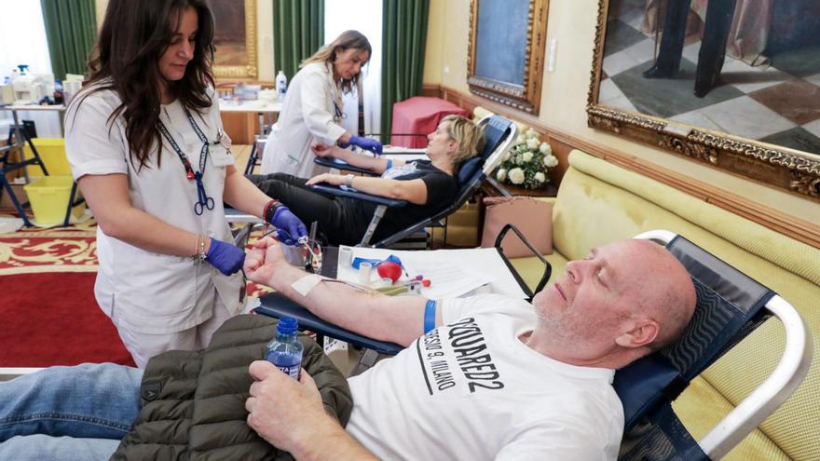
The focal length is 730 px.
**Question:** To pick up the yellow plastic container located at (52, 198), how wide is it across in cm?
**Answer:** 34 cm

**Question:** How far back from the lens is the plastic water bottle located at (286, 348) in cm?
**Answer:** 150 cm

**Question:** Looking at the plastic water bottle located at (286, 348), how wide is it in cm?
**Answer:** 7 cm

